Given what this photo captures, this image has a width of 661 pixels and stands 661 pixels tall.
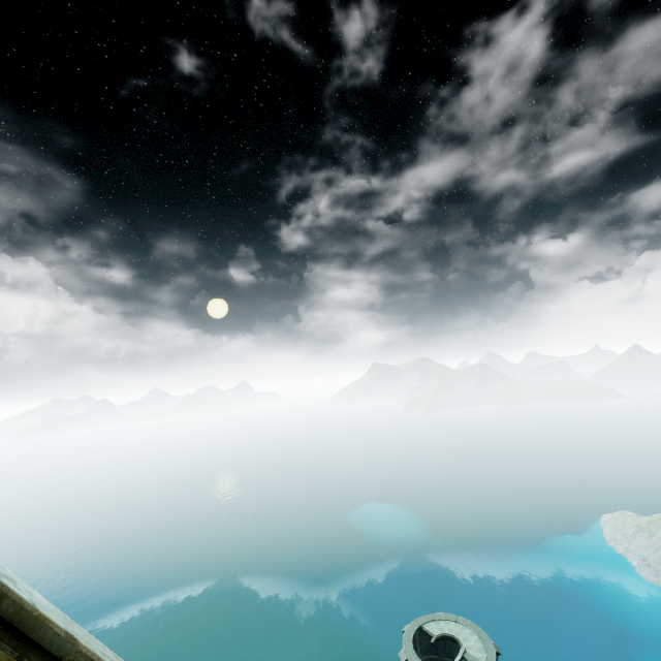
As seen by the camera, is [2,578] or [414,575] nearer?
[2,578]

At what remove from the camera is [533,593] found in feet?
196

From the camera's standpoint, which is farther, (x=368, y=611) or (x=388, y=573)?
(x=388, y=573)

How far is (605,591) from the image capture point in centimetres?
5475

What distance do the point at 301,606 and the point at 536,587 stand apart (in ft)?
149

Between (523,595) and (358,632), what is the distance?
3057cm

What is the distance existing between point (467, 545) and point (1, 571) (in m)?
98.0

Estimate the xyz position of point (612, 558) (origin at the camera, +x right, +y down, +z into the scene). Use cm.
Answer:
(5115, 4124, 5984)

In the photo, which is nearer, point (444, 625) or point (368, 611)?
point (444, 625)

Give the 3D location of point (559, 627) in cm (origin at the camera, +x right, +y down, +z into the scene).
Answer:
(3718, 4826, 5372)

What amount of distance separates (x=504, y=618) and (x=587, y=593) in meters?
14.5

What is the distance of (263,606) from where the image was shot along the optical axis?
68562 millimetres

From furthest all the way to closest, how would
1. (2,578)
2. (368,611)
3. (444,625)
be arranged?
1. (368,611)
2. (444,625)
3. (2,578)

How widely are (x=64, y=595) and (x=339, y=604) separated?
63.0m

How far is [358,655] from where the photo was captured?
55562mm

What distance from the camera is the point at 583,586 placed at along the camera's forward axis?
5784cm

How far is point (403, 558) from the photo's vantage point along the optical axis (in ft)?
249

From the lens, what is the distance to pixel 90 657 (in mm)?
3551

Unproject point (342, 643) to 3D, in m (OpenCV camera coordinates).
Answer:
(2.11, 55.78, 58.81)

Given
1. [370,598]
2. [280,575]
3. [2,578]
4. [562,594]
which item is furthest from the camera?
[280,575]

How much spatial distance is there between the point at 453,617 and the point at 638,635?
140 feet

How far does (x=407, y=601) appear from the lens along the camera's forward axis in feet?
218

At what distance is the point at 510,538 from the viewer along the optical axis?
78312 mm
